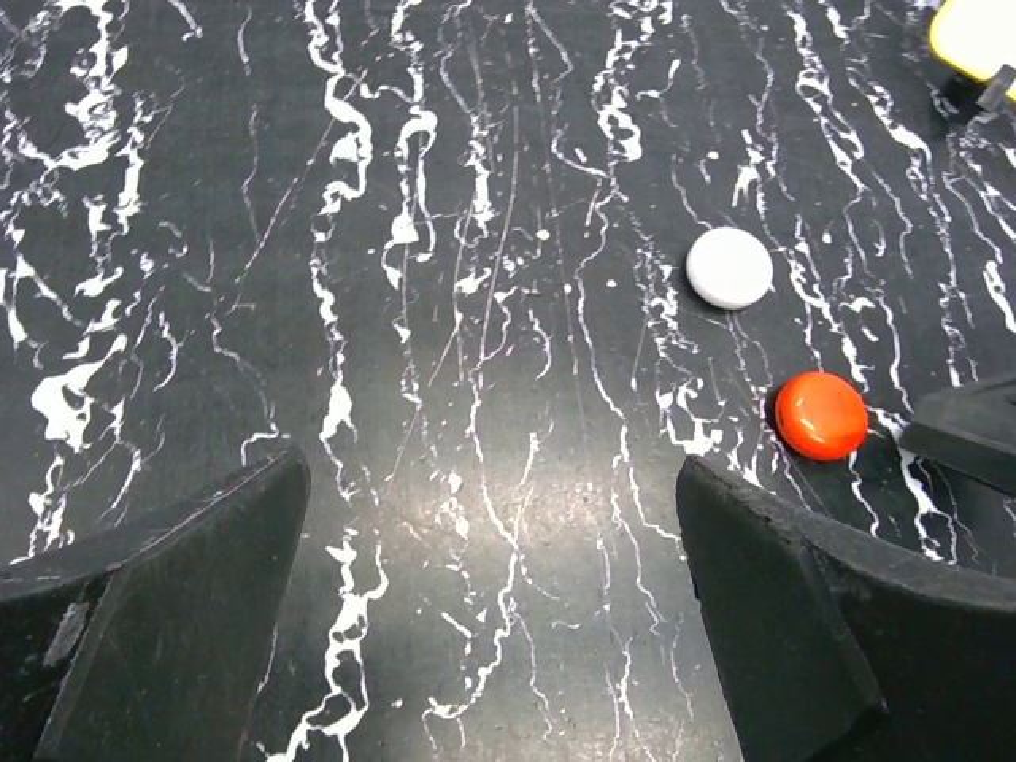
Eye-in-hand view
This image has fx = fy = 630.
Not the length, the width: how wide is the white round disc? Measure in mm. 50
